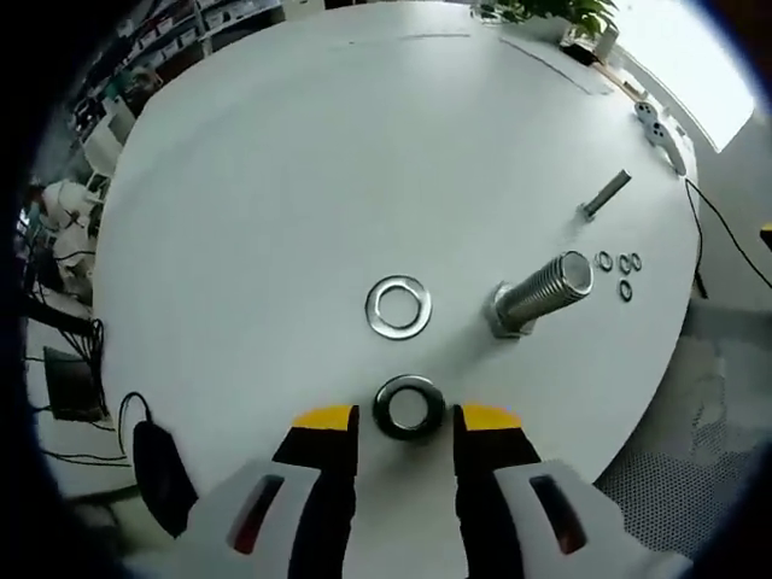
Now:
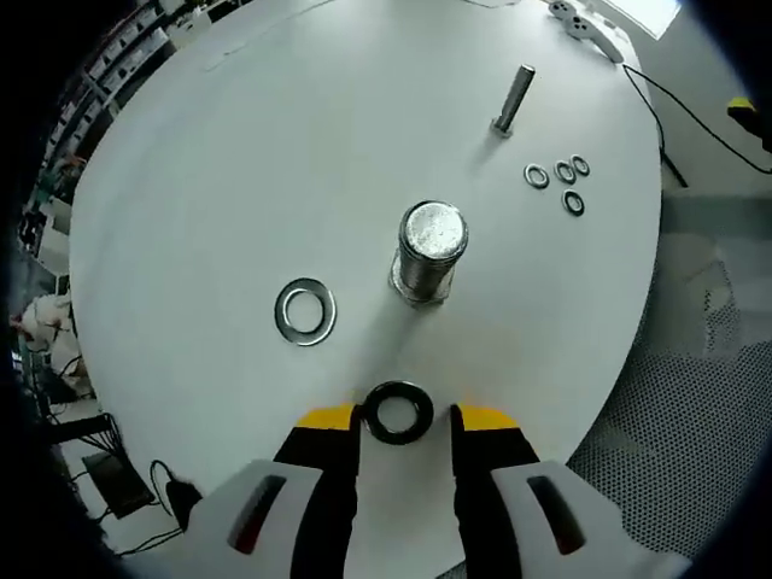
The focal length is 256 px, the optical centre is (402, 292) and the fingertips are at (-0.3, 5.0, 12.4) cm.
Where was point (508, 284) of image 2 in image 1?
[568, 339]
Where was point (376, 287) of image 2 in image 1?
[470, 309]
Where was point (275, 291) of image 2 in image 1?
[373, 277]
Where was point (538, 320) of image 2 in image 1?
[580, 376]
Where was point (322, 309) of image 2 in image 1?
[417, 311]
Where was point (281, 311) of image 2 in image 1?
[374, 298]
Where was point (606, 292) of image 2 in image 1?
[630, 370]
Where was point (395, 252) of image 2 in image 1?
[497, 286]
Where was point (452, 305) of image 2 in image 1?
[524, 343]
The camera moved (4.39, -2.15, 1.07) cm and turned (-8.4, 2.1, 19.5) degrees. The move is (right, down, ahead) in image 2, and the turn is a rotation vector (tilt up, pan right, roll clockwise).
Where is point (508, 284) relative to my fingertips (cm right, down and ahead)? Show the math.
Same point in image 1: (568, 339)
Lens distortion: too large to triangulate
Estimated depth ≈ 13.2 cm
Right of the camera ≈ 5.8 cm
Down from the camera ≈ -0.5 cm
From the fingertips = (right, down, depth) − fingertips = (5.8, -0.5, 13.2) − (-0.3, 5.0, 12.4) = (6.1, -5.5, 0.8) cm
Would closing now pinch that exact spot? no
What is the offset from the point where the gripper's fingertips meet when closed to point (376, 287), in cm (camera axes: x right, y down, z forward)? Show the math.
Same point in image 1: (470, 309)
Lens distortion: small
With the camera's turn undone = (470, 309) rotated by (8.4, -2.1, -19.5) degrees = (456, 250)
Disparity in x = 456 − 376 = 80 px
Pixels from centre = 456 − 402 = 54 px
Depth = (focal length × move right − pixels from centre × move ahead) ÷ disparity = (256 × 4.39 − 54 × 1.07) ÷ 80 = (1123.84 − 57.78) ÷ 80 = 1066.06 ÷ 80 = 13.3 cm
Right of the camera = (x − centre x) × depth ÷ focal length = (376 − 402) × 13.3 ÷ 256 = -1.4 cm
Down from the camera = (y − centre y) × depth ÷ focal length = (287 − 292) × 13.3 ÷ 256 = -0.3 cm
From the fingertips = (right, down, depth) − fingertips = (-1.4, -0.3, 13.3) − (-0.3, 5.0, 12.4) = (-1.1, -5.3, 0.9) cm
Would closing now pinch that exact spot? no
